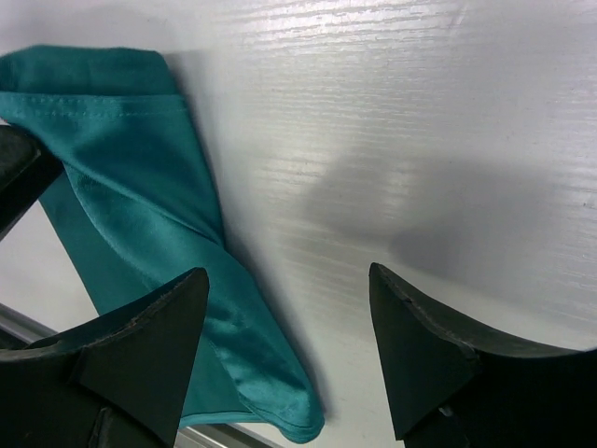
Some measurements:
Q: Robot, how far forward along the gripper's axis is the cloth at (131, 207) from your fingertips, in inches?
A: 1.6 in
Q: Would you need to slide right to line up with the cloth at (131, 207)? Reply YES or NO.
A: NO
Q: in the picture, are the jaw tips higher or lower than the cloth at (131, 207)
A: lower
